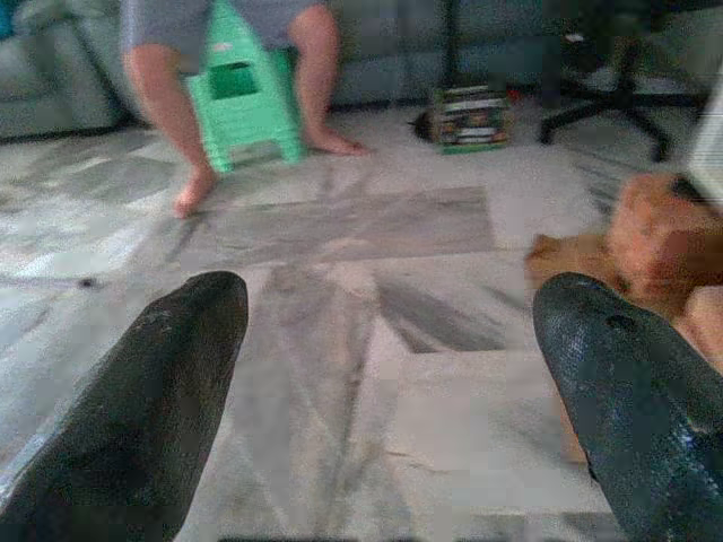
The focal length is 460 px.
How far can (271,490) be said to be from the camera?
78.7cm

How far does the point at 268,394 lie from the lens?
36.51 inches

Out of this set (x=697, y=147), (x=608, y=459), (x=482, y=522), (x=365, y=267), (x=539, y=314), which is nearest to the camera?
(x=608, y=459)

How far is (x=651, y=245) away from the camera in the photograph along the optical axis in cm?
89.6

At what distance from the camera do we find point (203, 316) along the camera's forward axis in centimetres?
7.3

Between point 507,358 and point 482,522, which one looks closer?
point 482,522

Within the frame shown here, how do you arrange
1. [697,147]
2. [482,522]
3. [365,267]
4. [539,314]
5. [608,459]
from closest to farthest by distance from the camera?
1. [608,459]
2. [539,314]
3. [482,522]
4. [697,147]
5. [365,267]

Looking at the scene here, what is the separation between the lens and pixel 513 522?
698 millimetres

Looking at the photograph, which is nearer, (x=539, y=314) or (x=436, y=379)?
(x=539, y=314)

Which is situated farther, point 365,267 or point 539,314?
point 365,267

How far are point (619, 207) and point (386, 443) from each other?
0.724 metres

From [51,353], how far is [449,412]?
0.933 meters

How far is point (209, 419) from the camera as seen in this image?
8.1 centimetres

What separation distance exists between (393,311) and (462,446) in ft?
1.121

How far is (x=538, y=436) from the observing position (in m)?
0.790

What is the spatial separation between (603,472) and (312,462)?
813 millimetres

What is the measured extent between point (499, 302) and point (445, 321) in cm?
13.1

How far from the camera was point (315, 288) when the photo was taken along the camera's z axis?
1127 mm

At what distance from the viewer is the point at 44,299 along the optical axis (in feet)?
3.999

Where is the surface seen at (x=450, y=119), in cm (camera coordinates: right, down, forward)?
(26.7, -47.8, 141.6)

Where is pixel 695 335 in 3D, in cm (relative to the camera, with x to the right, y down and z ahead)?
(55.1, 10.6, 75.2)

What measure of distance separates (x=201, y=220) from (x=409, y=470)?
3.248ft

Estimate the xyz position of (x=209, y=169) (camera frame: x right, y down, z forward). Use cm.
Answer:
(-50.7, -33.4, 148.2)
